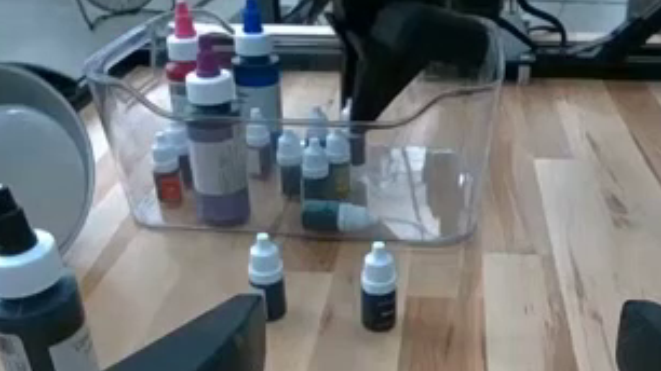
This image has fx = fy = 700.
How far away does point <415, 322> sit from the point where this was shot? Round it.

37 centimeters

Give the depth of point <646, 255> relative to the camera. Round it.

41 centimeters

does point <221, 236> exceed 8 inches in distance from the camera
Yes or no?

yes

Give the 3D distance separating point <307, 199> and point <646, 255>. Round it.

21 centimeters

